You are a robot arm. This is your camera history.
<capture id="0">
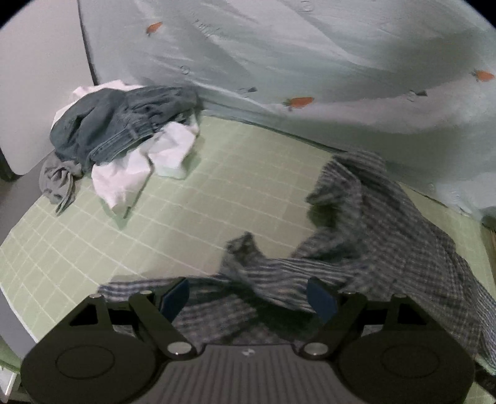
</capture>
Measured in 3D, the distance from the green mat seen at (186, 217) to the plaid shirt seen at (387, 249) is 34.3 cm.
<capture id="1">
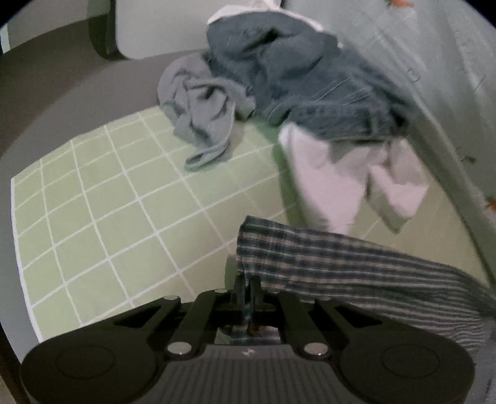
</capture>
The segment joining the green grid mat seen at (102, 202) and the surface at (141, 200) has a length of 3.8 cm.
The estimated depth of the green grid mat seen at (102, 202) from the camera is 18.1 cm.
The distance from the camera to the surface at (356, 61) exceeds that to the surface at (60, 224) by 16.4 cm.
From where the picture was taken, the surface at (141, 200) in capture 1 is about 19.2 cm away.
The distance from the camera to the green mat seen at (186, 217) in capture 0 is 36.8 cm.
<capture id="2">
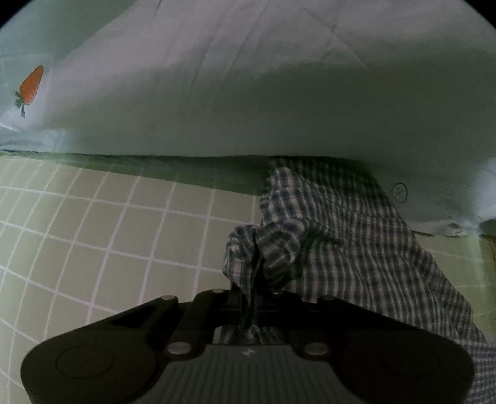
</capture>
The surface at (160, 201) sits 19.5 cm from the camera.
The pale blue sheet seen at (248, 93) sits 13.0 cm from the camera.
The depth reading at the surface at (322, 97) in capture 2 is 12.7 cm.
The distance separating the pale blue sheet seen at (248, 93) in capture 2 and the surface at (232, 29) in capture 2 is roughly 4.5 cm.
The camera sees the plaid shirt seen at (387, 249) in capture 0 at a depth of 34.5 cm.
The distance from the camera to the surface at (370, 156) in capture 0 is 39.5 cm.
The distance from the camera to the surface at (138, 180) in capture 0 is 38.8 cm.
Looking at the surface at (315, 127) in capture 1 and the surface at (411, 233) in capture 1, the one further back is the surface at (411, 233) in capture 1.
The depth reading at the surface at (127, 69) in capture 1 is 29.0 cm.
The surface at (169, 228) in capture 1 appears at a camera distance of 18.9 cm.
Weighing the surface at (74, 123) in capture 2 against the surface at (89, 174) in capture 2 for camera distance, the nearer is the surface at (74, 123) in capture 2.
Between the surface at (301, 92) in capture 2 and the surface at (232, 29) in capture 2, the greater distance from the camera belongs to the surface at (301, 92) in capture 2.
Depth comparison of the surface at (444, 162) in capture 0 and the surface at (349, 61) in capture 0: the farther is the surface at (444, 162) in capture 0.
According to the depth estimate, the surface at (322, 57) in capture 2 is 10.2 cm from the camera.
